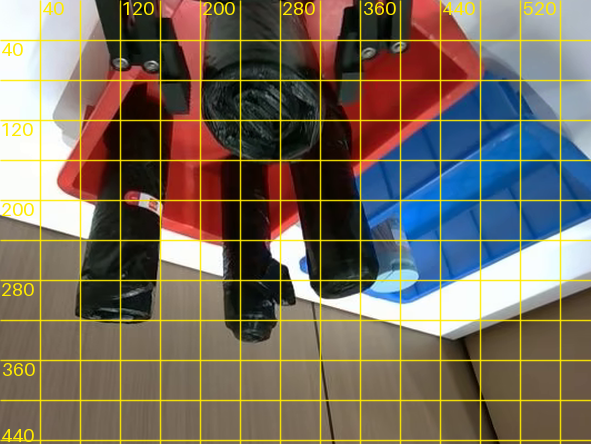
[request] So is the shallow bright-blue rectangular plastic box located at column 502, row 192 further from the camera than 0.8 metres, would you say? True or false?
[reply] false
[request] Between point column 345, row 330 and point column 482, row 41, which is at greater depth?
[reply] point column 345, row 330
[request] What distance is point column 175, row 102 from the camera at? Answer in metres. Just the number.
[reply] 0.150
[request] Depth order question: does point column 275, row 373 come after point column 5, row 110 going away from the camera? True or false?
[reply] true
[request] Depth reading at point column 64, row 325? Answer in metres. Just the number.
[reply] 0.418
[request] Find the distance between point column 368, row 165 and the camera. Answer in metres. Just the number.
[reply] 0.321
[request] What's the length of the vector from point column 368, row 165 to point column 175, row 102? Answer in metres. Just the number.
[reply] 0.194
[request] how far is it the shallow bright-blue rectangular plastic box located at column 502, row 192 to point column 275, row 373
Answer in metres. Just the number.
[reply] 0.344
